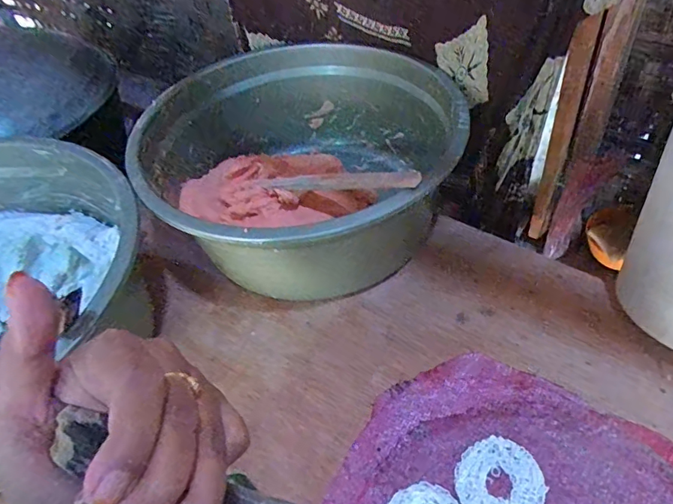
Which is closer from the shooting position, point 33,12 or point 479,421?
point 479,421

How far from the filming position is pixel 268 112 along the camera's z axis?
2.661 ft

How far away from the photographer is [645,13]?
1.743 ft

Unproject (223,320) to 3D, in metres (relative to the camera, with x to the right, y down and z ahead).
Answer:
(-0.140, 0.086, 0.621)

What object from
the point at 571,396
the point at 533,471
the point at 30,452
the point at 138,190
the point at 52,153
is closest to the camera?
the point at 30,452

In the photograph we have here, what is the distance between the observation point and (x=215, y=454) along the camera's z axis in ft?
0.64

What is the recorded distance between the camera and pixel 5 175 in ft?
2.06

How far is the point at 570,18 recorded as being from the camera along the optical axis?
0.47 m

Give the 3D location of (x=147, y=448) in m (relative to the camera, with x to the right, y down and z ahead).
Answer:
(-0.064, 0.067, 0.171)

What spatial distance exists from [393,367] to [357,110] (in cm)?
46.1

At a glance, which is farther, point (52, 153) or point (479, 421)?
point (52, 153)

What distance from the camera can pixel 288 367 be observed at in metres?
0.59

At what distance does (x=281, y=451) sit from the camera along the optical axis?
1.687 ft

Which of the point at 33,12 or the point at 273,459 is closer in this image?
the point at 273,459

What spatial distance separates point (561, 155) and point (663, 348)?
0.28 m

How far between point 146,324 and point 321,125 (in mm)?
427

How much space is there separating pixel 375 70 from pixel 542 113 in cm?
27.4

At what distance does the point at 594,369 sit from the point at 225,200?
1.633ft

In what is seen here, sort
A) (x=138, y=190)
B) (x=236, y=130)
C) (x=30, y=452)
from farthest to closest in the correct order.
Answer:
(x=236, y=130)
(x=138, y=190)
(x=30, y=452)

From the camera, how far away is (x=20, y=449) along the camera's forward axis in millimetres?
193

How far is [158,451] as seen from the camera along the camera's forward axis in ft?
0.57

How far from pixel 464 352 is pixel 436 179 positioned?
20.6 centimetres

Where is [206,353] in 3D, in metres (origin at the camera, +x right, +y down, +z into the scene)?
(-0.153, 0.121, 0.590)
